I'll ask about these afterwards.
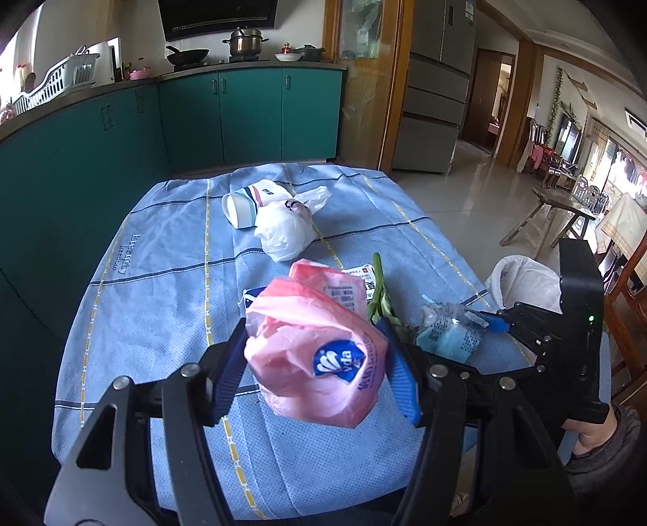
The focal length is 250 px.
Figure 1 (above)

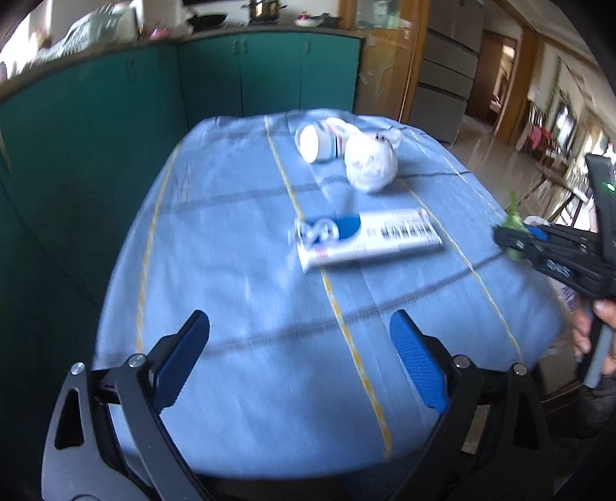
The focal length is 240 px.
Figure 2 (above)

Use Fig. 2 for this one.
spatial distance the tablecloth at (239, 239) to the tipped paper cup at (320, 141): 16.7cm
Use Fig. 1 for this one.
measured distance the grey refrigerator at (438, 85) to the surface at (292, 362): 210.8cm
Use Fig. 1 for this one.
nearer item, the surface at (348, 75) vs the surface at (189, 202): the surface at (189, 202)
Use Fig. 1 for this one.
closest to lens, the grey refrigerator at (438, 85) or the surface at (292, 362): the surface at (292, 362)
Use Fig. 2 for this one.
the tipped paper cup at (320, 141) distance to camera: 28.1cm
